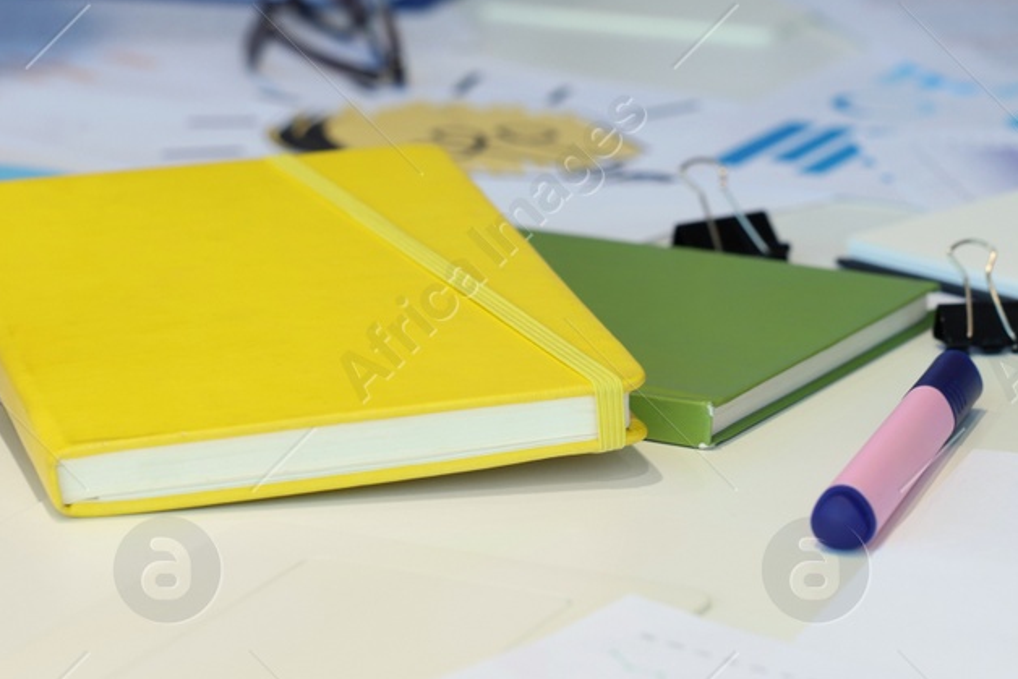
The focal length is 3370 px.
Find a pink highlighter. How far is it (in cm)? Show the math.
Pixel: (895, 454)
Endpoints: (829, 545), (968, 355)
Apparent size = √((968 - 829)² + (545 - 355)²) = 235 px
Actual size ≈ 5.8 cm
Depth = focal length · actual size / apparent size = 3370 · 5.8 / 235 = 83.2 cm
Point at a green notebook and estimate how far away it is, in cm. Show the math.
Pixel: (733, 324)
Endpoints: (540, 256), (915, 334)
Apparent size = √((915 - 540)² + (334 - 256)²) = 383 px
Actual size ≈ 10.4 cm
Depth = focal length · actual size / apparent size = 3370 · 10.4 / 383 = 91.5 cm
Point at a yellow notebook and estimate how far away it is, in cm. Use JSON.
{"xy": [271, 328], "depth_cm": 86.5}
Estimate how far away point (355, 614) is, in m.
0.774
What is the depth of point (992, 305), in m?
0.942
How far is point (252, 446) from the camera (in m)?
0.819
